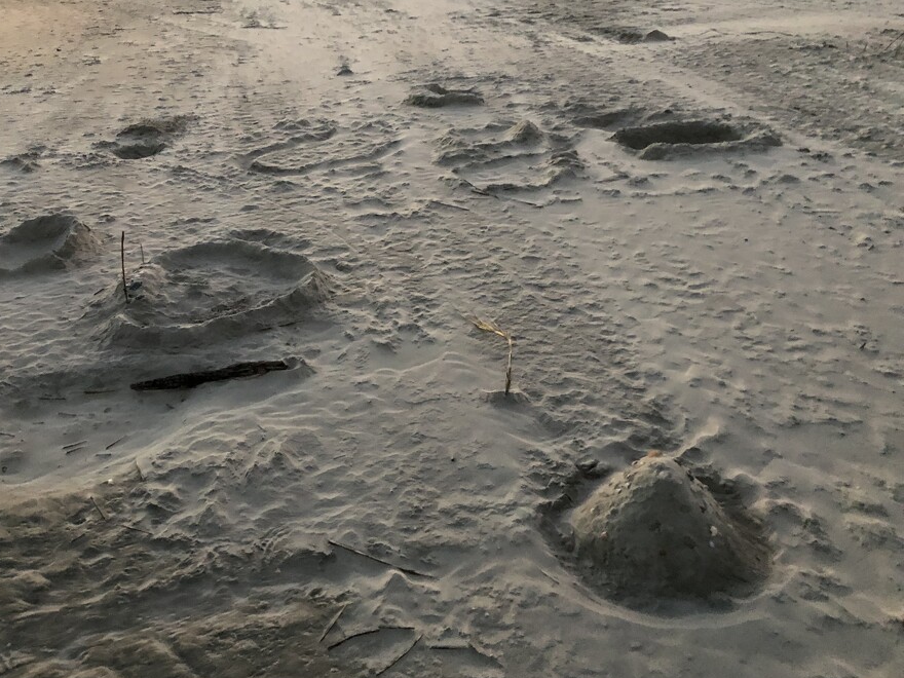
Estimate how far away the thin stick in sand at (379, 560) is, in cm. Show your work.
Opposite edges: (326, 542), (431, 579)
True size: about 24.7 cm
Apparent size = sqrt((431 - 326)^2 + (579 - 542)^2) = 111 px
Focal length: about 770 px
Depth = focal length * true size / apparent size = 770 * 24.7 / 111 = 171.3 cm
